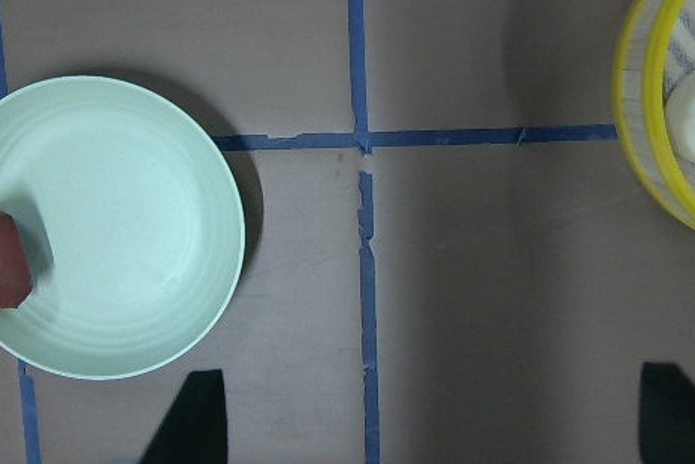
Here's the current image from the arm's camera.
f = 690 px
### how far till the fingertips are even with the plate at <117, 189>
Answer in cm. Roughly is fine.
That'd be 31 centimetres.

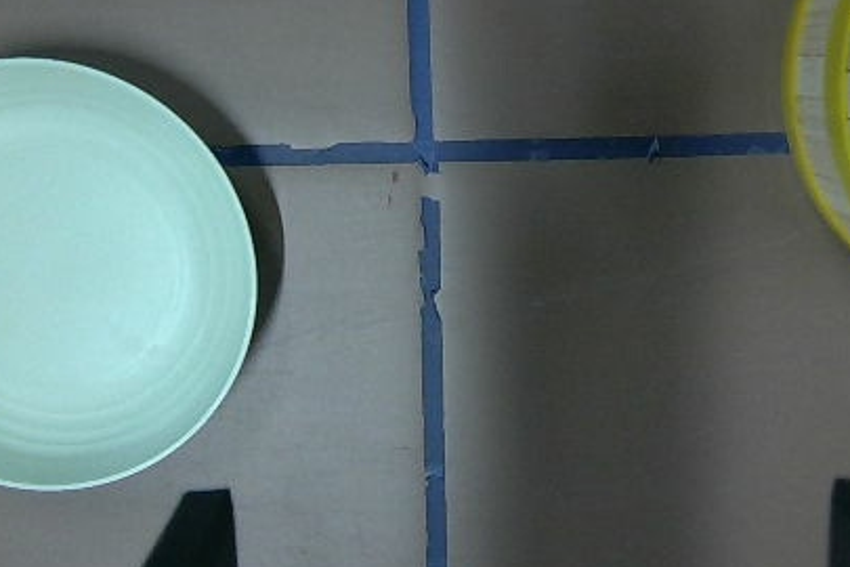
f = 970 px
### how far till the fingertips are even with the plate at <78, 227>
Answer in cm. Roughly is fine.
That'd be 30 centimetres.

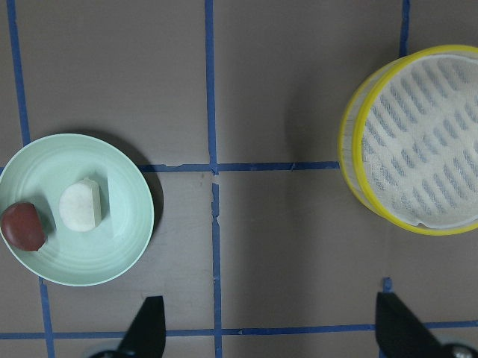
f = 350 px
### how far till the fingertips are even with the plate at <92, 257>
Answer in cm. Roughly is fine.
That'd be 30 centimetres.

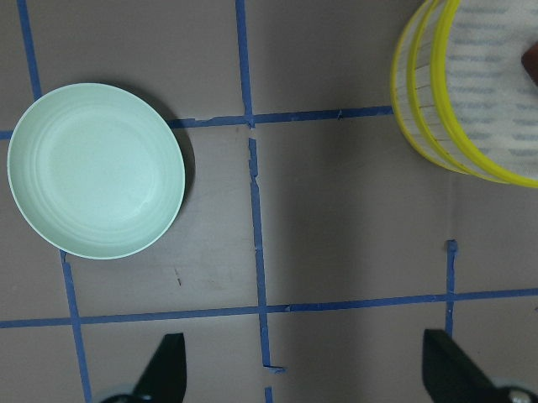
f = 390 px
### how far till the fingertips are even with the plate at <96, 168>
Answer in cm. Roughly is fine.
That'd be 31 centimetres.

